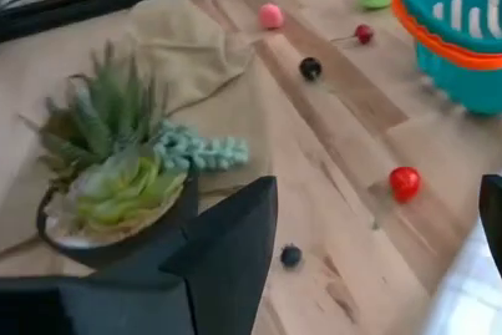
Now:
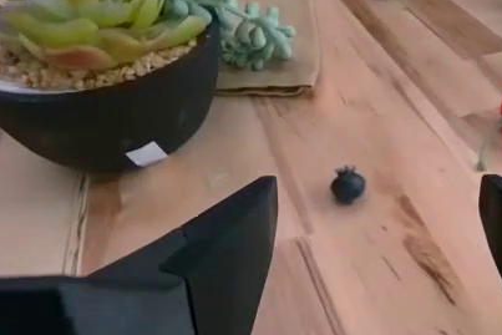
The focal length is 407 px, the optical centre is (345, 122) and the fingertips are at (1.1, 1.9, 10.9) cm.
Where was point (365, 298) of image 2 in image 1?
[304, 327]
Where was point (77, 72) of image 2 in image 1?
[119, 232]
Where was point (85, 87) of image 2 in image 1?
[124, 236]
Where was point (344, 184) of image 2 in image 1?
[288, 256]
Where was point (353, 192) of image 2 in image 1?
[295, 260]
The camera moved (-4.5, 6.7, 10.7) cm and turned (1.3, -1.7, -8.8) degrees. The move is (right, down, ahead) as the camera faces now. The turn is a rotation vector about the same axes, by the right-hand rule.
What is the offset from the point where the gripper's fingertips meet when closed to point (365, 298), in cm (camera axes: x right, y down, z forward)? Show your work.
In image 1: (304, 327)
Lens distortion: small
Corrected for the turn = (304, 327) rotated by (-1.3, 1.7, 8.8) degrees = (284, 330)
Disparity in x = 284 - 365 = -81 px
Pixels from centre = 284 - 345 = -61 px
Depth = (focal length × move right - pixels from centre × move ahead) / disparity = (407 × (-4.5) - (-61) × 10.7) / (-81) = (-1831.5 - (-652.7)) / (-81) = -1178.8 / (-81) = 14.6 cm
Right of the camera = (x - centre x) × depth / focal length = (365 - 345) × 14.6 / 407 = 0.7 cm
Down from the camera = (y - centre y) × depth / focal length = (298 - 122) × 14.6 / 407 = 6.3 cm
From the fingertips = (right, down, depth) - fingertips = (0.7, 6.3, 14.6) - (1.1, 1.9, 10.9) = (-0.4, 4.4, 3.7) cm
If I closed now, would that point be between the fingertips? no
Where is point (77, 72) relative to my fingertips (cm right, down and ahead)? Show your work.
In image 1: (119, 232)
Lens distortion: small
Corrected for the turn = (119, 232) rotated by (-1.3, 1.7, 8.8) degrees = (119, 205)
Disparity in y = 205 - 72 = 133 px
Pixels from centre = 205 - 122 = 83 px
Depth = (focal length × move down - pixels from centre × move ahead) / disparity = (407 × 6.7 - 83 × 10.7) / 133 = (2726.9 - 888.1) / 133 = 1838.8 / 133 = 13.8 cm
Right of the camera = (x - centre x) × depth / focal length = (77 - 345) × 13.8 / 407 = -9.1 cm
Down from the camera = (y - centre y) × depth / focal length = (72 - 122) × 13.8 / 407 = -1.7 cm
From the fingertips = (right, down, depth) - fingertips = (-9.1, -1.7, 13.8) - (1.1, 1.9, 10.9) = (-10.2, -3.6, 2.9) cm
If I closed now, would that point be between the fingertips? no
